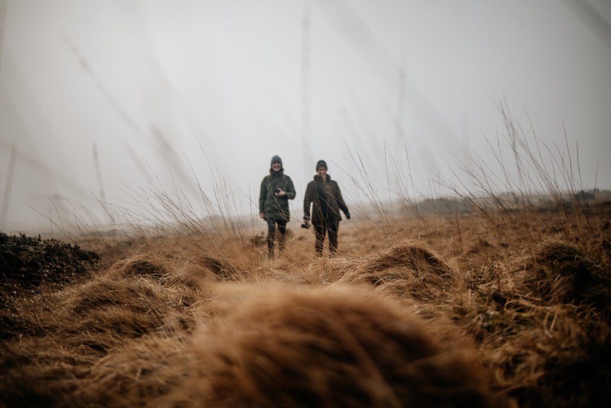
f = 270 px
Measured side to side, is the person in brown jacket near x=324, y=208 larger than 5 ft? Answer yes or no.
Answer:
no
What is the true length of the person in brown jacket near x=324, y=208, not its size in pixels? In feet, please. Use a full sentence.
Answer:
The longest measurement of the person in brown jacket near x=324, y=208 is around 4.8 ft.
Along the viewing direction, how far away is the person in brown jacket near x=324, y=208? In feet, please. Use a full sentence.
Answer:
The person in brown jacket near x=324, y=208 appears at a camera distance of 13.9 ft.
